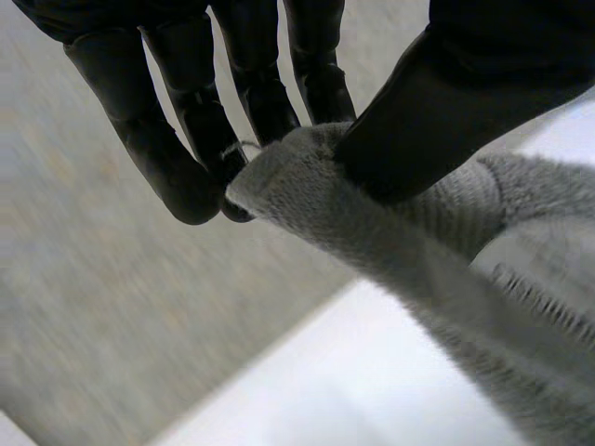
Query: closer to camera: the spot at pixel (452, 399) or the spot at pixel (241, 406)?
Result: Going with the spot at pixel (452, 399).
Query: The spot at pixel (357, 331) is how far from the spot at pixel (165, 417)?
Result: 0.349 m
Query: The spot at pixel (452, 399) is how far from the spot at pixel (223, 302)?
Result: I get 0.379 m.
Query: Estimate the real-world distance between the spot at pixel (142, 430) and the spot at pixel (140, 382).
Result: About 0.081 m apart.
Query: Determine whether the spot at pixel (140, 382) is positioned at a distance of less than 1.1 m from the camera.
Result: Yes
Query: depth from camera for the spot at pixel (357, 331)
Result: Close to 0.546 m.
